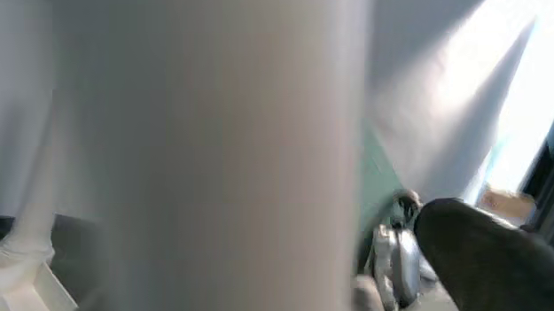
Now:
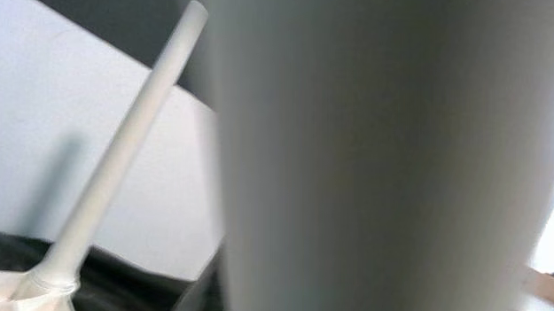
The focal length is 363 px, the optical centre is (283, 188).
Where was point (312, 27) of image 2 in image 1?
out of view
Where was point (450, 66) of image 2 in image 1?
out of view
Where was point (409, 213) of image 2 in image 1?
out of view
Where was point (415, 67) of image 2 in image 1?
out of view
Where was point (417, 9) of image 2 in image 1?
out of view
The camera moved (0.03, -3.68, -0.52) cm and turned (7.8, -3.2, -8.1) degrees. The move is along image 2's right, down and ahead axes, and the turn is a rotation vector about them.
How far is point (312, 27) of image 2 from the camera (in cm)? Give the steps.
Same point in image 1: out of view, so can't triangulate
Depth ≈ 4.8 cm
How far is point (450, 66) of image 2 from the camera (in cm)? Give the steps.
Same point in image 1: out of view, so can't triangulate
Depth ≈ 4.5 cm
